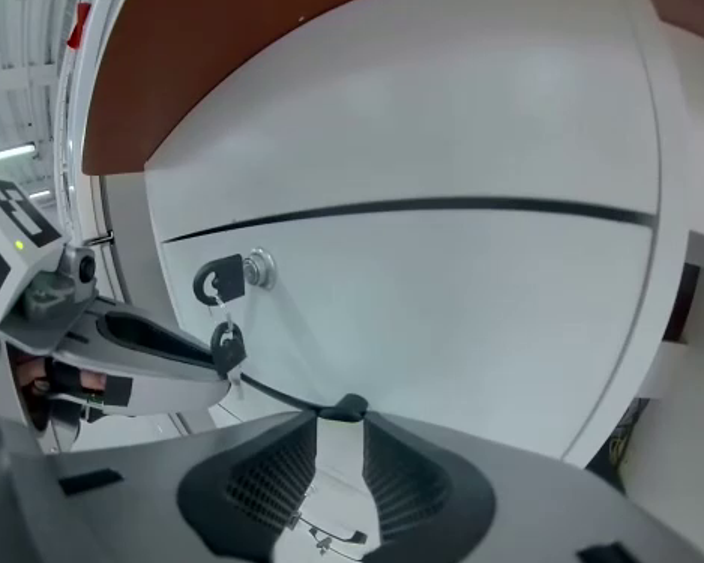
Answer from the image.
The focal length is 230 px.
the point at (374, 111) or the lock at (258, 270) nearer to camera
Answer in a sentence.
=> The point at (374, 111) is closer.
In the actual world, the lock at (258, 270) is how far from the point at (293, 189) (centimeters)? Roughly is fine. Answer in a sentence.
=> It comes to 5 centimeters.
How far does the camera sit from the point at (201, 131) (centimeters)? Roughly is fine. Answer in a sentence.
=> The point at (201, 131) sits about 11 centimeters away.
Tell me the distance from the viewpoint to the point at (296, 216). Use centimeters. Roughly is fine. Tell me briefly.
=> Maybe 10 centimeters.
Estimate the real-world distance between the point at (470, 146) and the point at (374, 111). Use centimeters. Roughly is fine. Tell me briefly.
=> Estimated: 3 centimeters.
